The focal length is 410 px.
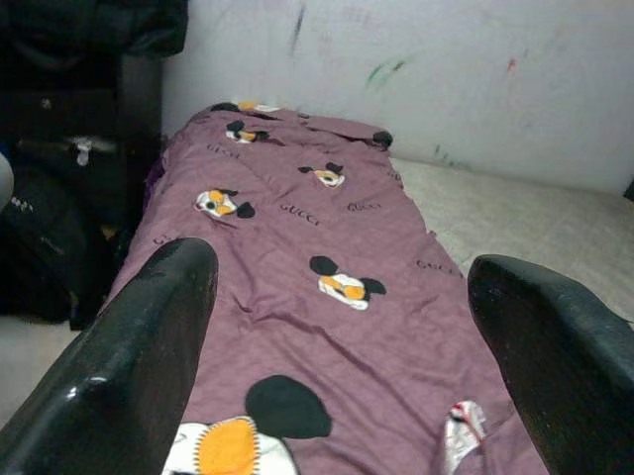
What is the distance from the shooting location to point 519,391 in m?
0.08

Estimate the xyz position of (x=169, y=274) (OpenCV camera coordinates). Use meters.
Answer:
(-0.029, 0.007, 0.077)

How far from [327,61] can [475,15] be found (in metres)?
0.49

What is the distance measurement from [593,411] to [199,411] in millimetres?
467

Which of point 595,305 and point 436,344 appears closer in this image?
point 595,305

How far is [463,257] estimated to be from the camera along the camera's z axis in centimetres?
93.6

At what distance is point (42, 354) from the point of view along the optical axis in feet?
3.11

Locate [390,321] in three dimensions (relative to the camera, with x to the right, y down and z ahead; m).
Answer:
(0.115, 0.138, 0.654)

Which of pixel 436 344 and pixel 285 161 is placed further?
pixel 285 161

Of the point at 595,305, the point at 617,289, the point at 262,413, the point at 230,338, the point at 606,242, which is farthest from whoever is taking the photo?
the point at 606,242

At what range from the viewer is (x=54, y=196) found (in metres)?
1.00

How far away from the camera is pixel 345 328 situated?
61.5cm

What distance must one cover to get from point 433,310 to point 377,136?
30.31 inches

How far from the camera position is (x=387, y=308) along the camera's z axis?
0.68 meters

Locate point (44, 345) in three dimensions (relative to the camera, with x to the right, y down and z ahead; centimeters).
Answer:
(-66.0, 26.3, 96.6)

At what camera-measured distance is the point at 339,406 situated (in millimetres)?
497

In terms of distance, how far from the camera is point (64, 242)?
38.23 inches

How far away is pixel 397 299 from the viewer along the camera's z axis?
708 millimetres

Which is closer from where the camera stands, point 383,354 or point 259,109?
point 383,354

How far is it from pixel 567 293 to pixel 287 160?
3.512 feet

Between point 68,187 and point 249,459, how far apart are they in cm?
92.3

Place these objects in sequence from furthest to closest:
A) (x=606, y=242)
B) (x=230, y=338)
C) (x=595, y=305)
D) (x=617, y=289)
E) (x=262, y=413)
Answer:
(x=606, y=242) → (x=617, y=289) → (x=230, y=338) → (x=262, y=413) → (x=595, y=305)

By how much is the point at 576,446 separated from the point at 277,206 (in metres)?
0.85
